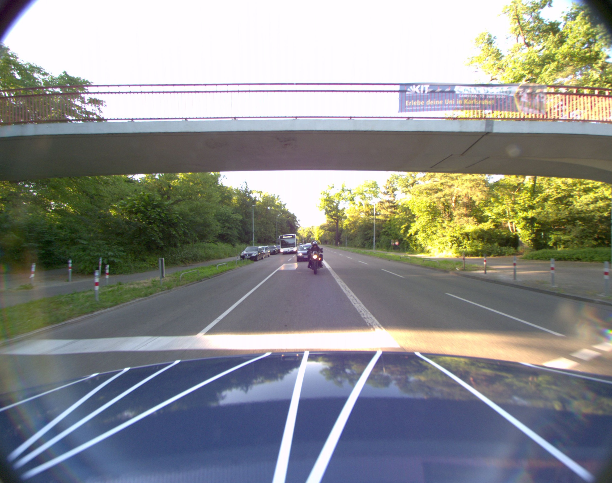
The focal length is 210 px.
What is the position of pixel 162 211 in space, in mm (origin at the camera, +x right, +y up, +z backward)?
(-9927, 2252, -14780)

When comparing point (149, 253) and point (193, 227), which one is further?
point (193, 227)

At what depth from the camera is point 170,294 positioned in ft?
25.8

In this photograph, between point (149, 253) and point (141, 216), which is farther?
point (149, 253)

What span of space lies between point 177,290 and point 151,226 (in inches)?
318

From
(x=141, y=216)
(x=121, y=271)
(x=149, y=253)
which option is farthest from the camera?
(x=149, y=253)

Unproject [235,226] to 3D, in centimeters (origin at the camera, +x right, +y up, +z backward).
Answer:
(-1060, 256, -3192)

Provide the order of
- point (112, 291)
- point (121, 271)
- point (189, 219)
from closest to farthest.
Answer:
point (112, 291)
point (121, 271)
point (189, 219)

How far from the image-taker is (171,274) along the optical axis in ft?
39.9

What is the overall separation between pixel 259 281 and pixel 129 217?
9084 millimetres

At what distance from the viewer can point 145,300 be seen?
6.80 metres

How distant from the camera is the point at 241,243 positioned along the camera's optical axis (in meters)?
34.5

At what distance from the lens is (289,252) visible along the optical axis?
107ft

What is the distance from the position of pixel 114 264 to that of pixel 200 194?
8.01m

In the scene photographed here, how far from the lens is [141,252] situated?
1339 centimetres

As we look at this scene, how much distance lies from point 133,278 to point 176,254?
4.64 m

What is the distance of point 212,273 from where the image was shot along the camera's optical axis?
479 inches

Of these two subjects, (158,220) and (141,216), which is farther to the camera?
(158,220)

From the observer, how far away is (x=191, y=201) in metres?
20.2

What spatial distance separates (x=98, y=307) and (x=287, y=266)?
10439 millimetres

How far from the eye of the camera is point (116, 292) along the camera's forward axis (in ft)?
25.1

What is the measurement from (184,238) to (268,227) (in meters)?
38.7

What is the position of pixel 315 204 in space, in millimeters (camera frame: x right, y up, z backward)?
(2850, 13388, -73755)
